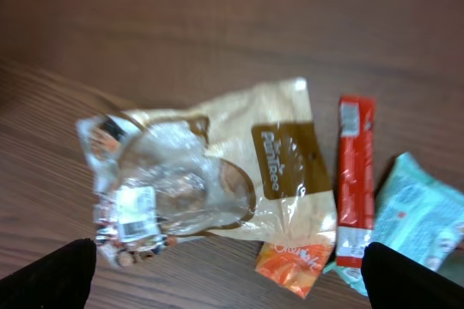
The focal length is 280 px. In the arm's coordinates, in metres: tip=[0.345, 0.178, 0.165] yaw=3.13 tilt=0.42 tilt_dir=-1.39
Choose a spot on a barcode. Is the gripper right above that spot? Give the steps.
Barcode: pixel (348, 107)
Where the gripper would land: (246, 190)
Gap right in the picture ~ 0.095 m
Gap up in the picture ~ 0.077 m
Picture right, in the arm's axes = (cos(yaw), sin(yaw)) = (cos(3.13), sin(3.13)) = (-1.000, 0.012)
Picture up, in the arm's axes = (-sin(yaw), cos(yaw)) = (-0.012, -1.000)
Move = gap right * picture right + gap up * picture up = 0.095 * (-1.000, 0.012) + 0.077 * (-0.012, -1.000) = (-0.096, -0.076) m
Goal = tip + move = (0.345, 0.178) + (-0.096, -0.076) = (0.249, 0.102) m
Distance to move = sqrt((-0.096)**2 + (-0.076)**2) = 0.122 m
Lined up (within 0.02 m)? 0.122 >= 0.02, so no
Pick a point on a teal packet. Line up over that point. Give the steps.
Teal packet: pixel (428, 215)
Where the gripper would land: (246, 190)
Gap right in the picture ~ 0.153 m
Gap up in the picture ~ -0.018 m
Picture right, in the arm's axes = (cos(yaw), sin(yaw)) = (cos(3.13), sin(3.13)) = (-1.000, 0.012)
Picture up, in the arm's axes = (-sin(yaw), cos(yaw)) = (-0.012, -1.000)
Move = gap right * picture right + gap up * picture up = 0.153 * (-1.000, 0.012) + (-0.018) * (-0.012, -1.000) = (-0.153, 0.020) m
Goal = tip + move = (0.345, 0.178) + (-0.153, 0.020) = (0.192, 0.198) m
Distance to move = sqrt((-0.153)**2 + 0.020**2) = 0.154 m
Lined up before the move (within 0.02 m)? 0.154 >= 0.02, so no
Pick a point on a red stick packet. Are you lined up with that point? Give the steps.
Red stick packet: pixel (356, 185)
Where the gripper would land: (246, 190)
Gap right in the picture ~ 0.096 m
Gap up in the picture ~ 0.005 m
Picture right, in the arm's axes = (cos(yaw), sin(yaw)) = (cos(3.13), sin(3.13)) = (-1.000, 0.012)
Picture up, in the arm's axes = (-sin(yaw), cos(yaw)) = (-0.012, -1.000)
Move = gap right * picture right + gap up * picture up = 0.096 * (-1.000, 0.012) + 0.005 * (-0.012, -1.000) = (-0.096, -0.004) m
Goal = tip + move = (0.345, 0.178) + (-0.096, -0.004) = (0.249, 0.174) m
Distance to move = sqrt((-0.096)**2 + (-0.004)**2) = 0.096 m
Lined up (within 0.02 m)? 0.096 >= 0.02, so no
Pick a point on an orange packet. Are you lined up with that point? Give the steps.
Orange packet: pixel (290, 265)
Where the gripper would land: (246, 190)
Gap right in the picture ~ 0.040 m
Gap up in the picture ~ -0.068 m
Picture right, in the arm's axes = (cos(yaw), sin(yaw)) = (cos(3.13), sin(3.13)) = (-1.000, 0.012)
Picture up, in the arm's axes = (-sin(yaw), cos(yaw)) = (-0.012, -1.000)
Move = gap right * picture right + gap up * picture up = 0.040 * (-1.000, 0.012) + (-0.068) * (-0.012, -1.000) = (-0.039, 0.068) m
Goal = tip + move = (0.345, 0.178) + (-0.039, 0.068) = (0.306, 0.246) m
Distance to move = sqrt((-0.039)**2 + 0.068**2) = 0.078 m
Lined up (within 0.02 m)? 0.078 >= 0.02, so no
